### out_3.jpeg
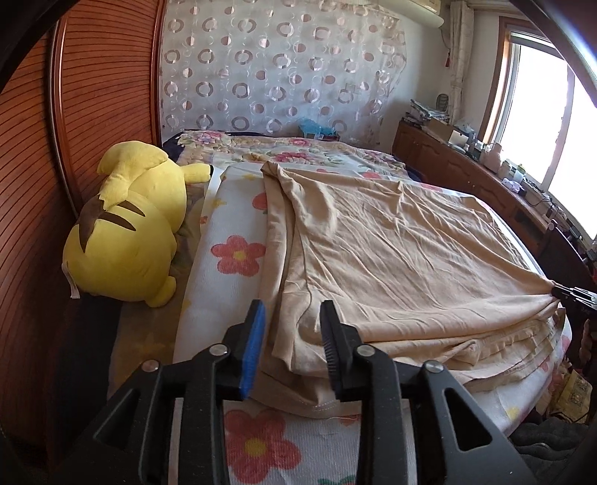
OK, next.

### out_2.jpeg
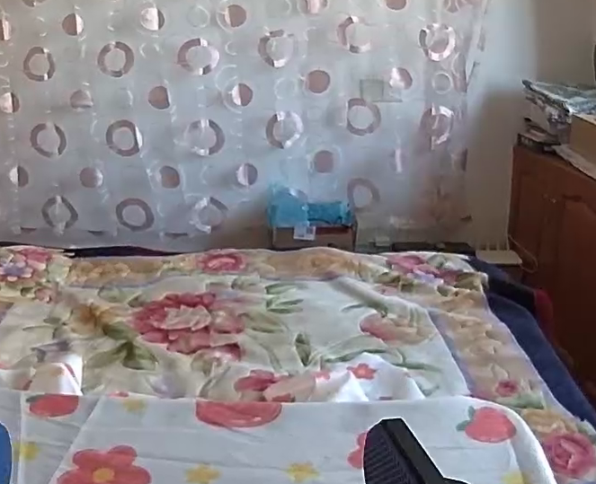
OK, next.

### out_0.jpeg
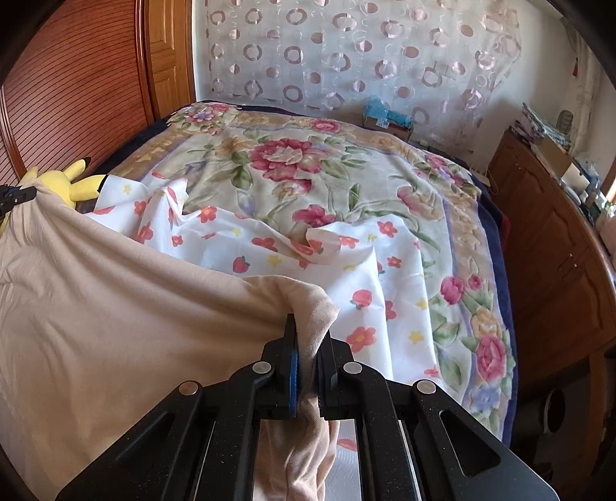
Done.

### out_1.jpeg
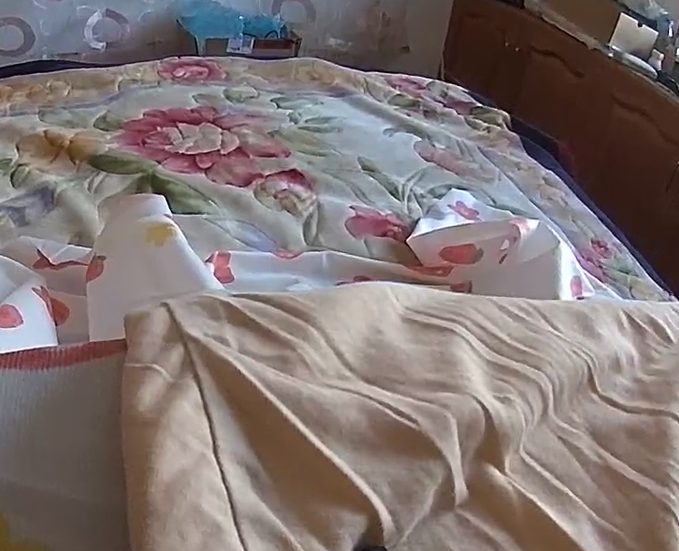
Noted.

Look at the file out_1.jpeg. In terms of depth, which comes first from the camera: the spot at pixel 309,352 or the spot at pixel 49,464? The spot at pixel 49,464
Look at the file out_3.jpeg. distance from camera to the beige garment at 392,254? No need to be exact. Approx. 9 in
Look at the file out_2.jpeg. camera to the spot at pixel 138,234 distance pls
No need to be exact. Approx. 83 in
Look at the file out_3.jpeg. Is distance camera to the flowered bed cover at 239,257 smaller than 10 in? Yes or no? Yes
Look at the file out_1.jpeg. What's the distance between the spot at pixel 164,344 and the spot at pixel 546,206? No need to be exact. Approx. 37 in
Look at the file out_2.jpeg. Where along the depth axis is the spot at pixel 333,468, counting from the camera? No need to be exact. Approx. 14 in
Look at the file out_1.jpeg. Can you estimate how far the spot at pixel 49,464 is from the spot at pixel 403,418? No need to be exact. Approx. 3 in
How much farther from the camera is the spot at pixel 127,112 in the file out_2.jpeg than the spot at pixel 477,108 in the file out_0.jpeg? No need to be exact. 37 in
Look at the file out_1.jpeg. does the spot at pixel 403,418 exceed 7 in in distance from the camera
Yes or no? No
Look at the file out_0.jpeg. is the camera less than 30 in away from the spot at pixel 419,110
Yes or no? No
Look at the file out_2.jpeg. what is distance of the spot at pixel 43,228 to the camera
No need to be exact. Approx. 82 in
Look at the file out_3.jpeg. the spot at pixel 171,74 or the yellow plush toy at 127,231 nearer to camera The yellow plush toy at 127,231
